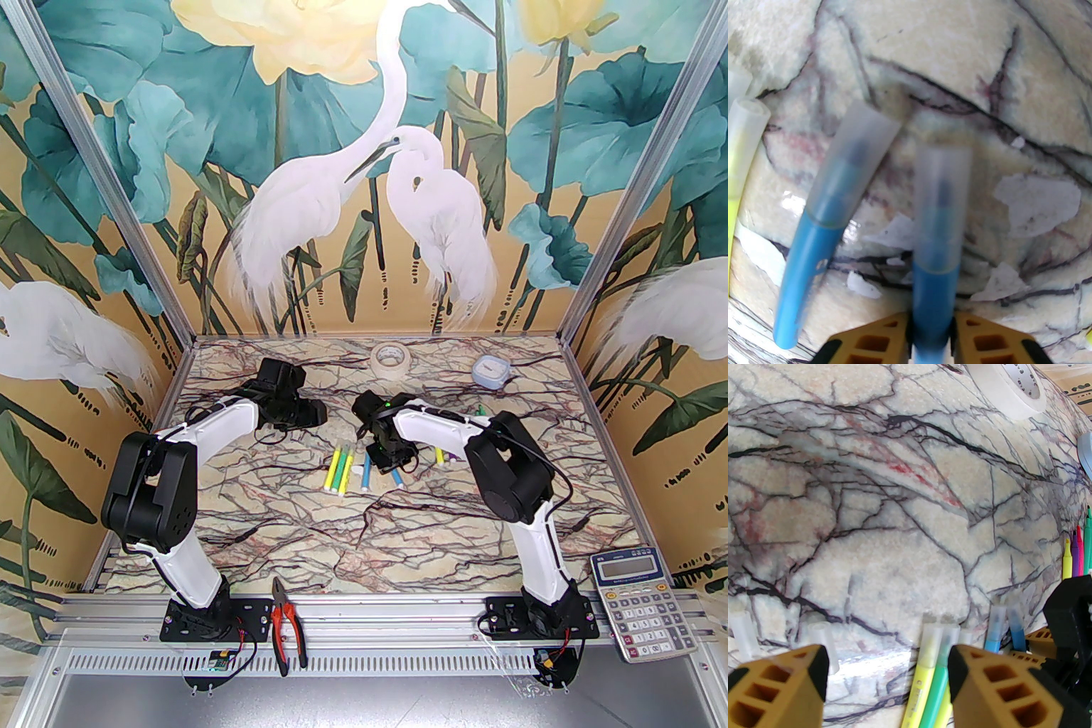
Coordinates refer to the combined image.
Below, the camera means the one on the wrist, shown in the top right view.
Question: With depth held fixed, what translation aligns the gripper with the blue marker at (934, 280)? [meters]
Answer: Left: 0.002 meters; up: 0.024 meters.

